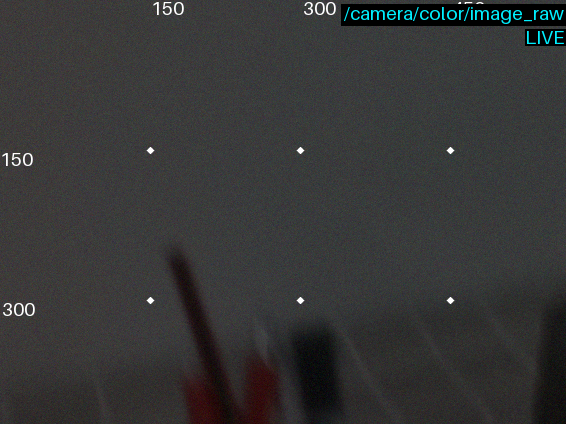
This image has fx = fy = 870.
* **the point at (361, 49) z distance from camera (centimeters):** 45.3
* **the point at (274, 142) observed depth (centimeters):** 46.6
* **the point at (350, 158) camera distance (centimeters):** 48.5
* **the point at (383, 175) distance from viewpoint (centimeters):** 49.7
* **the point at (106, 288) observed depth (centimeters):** 48.0
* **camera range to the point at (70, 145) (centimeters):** 43.6
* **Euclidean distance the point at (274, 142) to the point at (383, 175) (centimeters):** 7.2
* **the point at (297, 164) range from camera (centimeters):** 47.7
